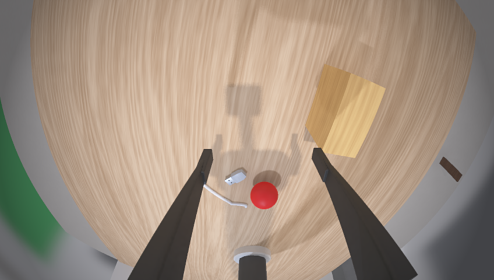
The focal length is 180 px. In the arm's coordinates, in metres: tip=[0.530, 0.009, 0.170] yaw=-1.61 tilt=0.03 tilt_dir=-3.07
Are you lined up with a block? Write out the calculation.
Block: at (342, 111)
Where the gripper would land: (258, 117)
Offset right in the picture ≈ 0.071 m
Offset up in the picture ≈ 0.032 m
Picture right, in the arm's axes = (cos(yaw), sin(yaw)) = (cos(-1.61), sin(-1.61)) = (-0.039, -0.999)
Picture up, in the arm's axes = (-sin(yaw), cos(yaw)) = (0.999, -0.039)
Move = offset right × picture right + offset up × picture up = 0.071 × (-0.039, -0.999) + 0.032 × (0.999, -0.039) = (0.029, -0.072) m
Target = tip + move = (0.530, 0.009) + (0.029, -0.072) = (0.559, -0.063) m
Distance to move = √(0.029² + (-0.072)²) = 0.078 m
Lined up (within 0.02 m)? 0.078 ≥ 0.02, so no
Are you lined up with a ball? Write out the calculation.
Ball: at (264, 195)
Where the gripper would land: (258, 117)
Offset right in the picture ≈ 0.006 m
Offset up in the picture ≈ -0.095 m
Picture right, in the arm's axes = (cos(yaw), sin(yaw)) = (cos(-1.61), sin(-1.61)) = (-0.039, -0.999)
Picture up, in the arm's axes = (-sin(yaw), cos(yaw)) = (0.999, -0.039)
Move = offset right × picture right + offset up × picture up = 0.006 × (-0.039, -0.999) + (-0.095) × (0.999, -0.039) = (-0.095, -0.002) m
Target = tip + move = (0.530, 0.009) + (-0.095, -0.002) = (0.435, 0.007) m
Distance to move = √((-0.095)² + (-0.002)²) = 0.095 m
Lined up (within 0.02 m)? 0.095 ≥ 0.02, so no
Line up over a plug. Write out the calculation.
Plug: at (236, 177)
Where the gripper would land: (258, 117)
Offset right in the picture ≈ -0.031 m
Offset up in the picture ≈ -0.083 m
Picture right, in the arm's axes = (cos(yaw), sin(yaw)) = (cos(-1.61), sin(-1.61)) = (-0.039, -0.999)
Picture up, in the arm's axes = (-sin(yaw), cos(yaw)) = (0.999, -0.039)
Move = offset right × picture right + offset up × picture up = -0.031 × (-0.039, -0.999) + (-0.083) × (0.999, -0.039) = (-0.082, 0.034) m
Target = tip + move = (0.530, 0.009) + (-0.082, 0.034) = (0.448, 0.043) m
Distance to move = √((-0.082)² + 0.034²) = 0.089 m
Already lined up (within 0.02 m)? 0.089 ≥ 0.02, so no
